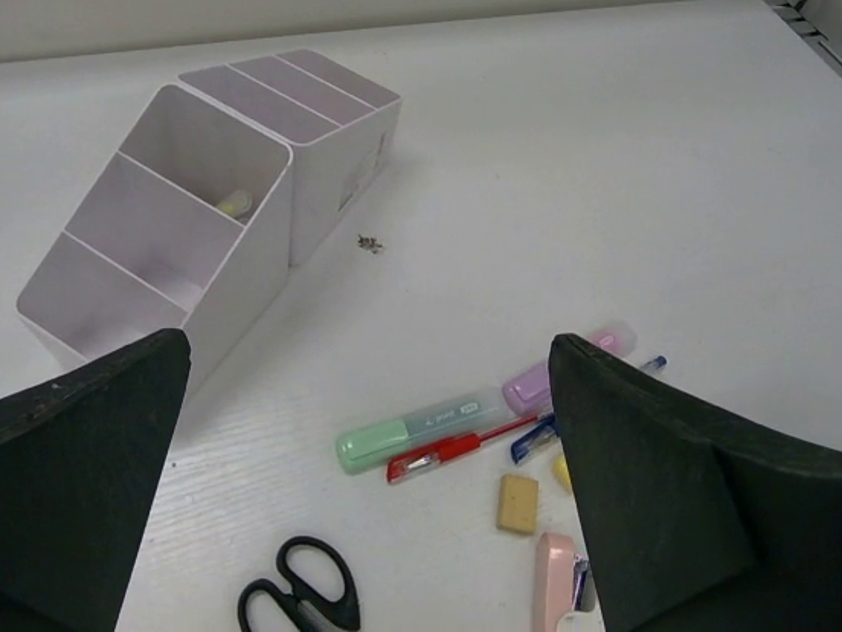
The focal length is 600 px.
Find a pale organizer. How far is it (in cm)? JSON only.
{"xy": [147, 216], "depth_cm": 37.9}
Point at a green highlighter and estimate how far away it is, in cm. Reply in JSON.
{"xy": [368, 448], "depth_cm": 36.9}
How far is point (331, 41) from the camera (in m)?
0.593
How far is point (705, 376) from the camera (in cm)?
44.7
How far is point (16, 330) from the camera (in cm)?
39.5
